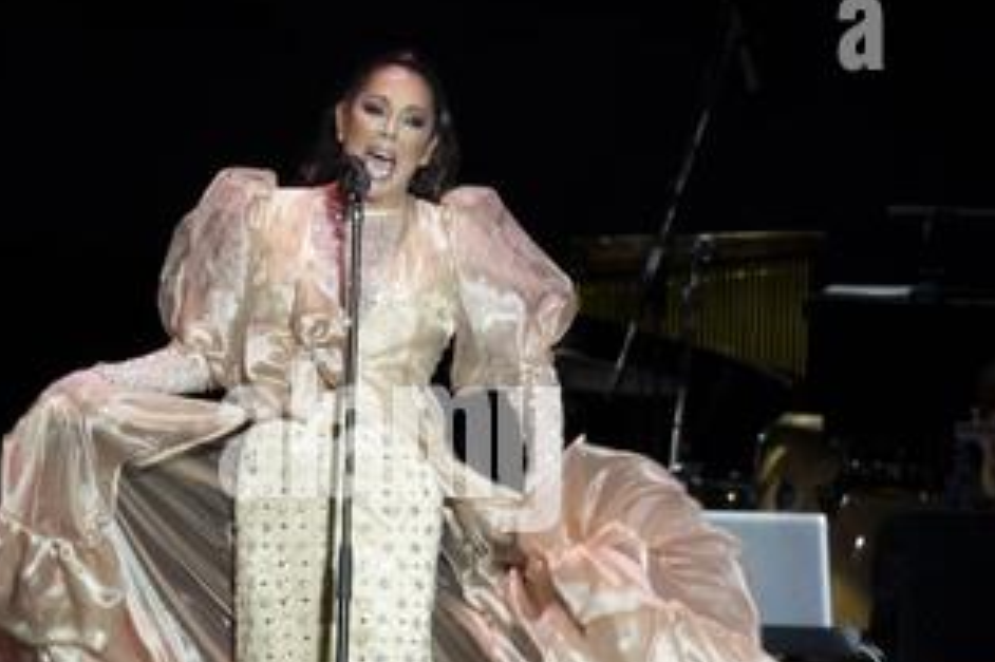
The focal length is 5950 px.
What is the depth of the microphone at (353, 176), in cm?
1043.7
